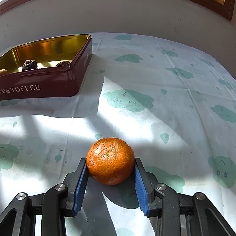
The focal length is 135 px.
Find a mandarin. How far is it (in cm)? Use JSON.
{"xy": [110, 160], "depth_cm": 9.9}
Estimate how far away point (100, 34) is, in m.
0.394
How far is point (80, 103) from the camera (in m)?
0.181
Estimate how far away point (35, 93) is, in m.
0.184
